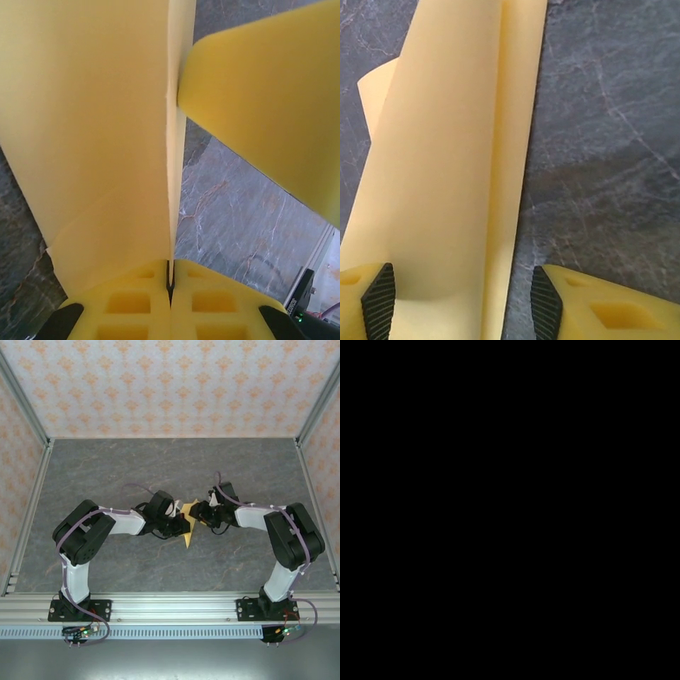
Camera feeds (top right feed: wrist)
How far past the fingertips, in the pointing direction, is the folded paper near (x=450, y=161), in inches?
0.6 inches
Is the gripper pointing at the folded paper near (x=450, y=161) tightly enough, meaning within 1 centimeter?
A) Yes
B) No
B
